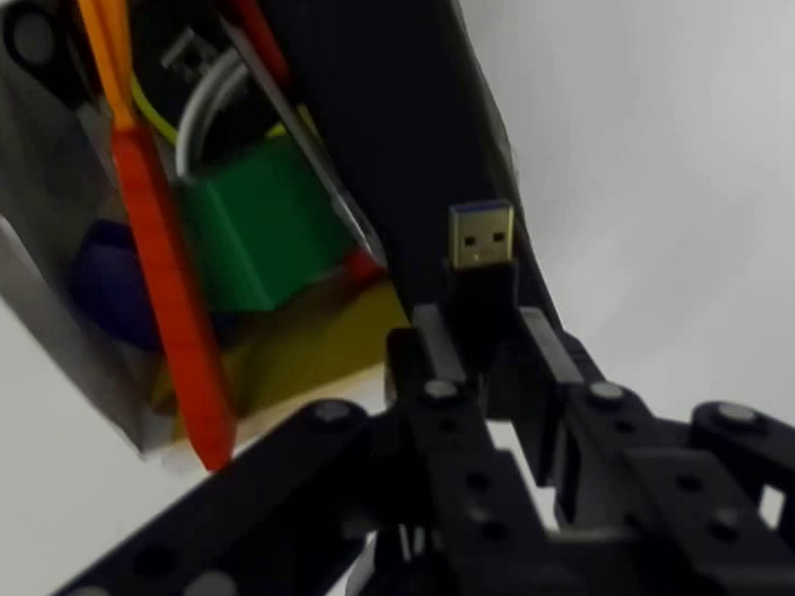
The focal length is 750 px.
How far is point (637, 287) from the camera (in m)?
0.401
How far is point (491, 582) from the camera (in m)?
0.077
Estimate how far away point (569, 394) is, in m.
0.127
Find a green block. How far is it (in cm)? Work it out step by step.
Position in the image: (267, 236)
Edge pixels: (222, 166), (292, 295)
Apparent size = sqrt((292 - 222)^2 + (295 - 166)^2) = 147 px
Real size: about 5.2 cm
Depth = focal length * real size / apparent size = 750 * 5.2 / 147 = 26.5 cm
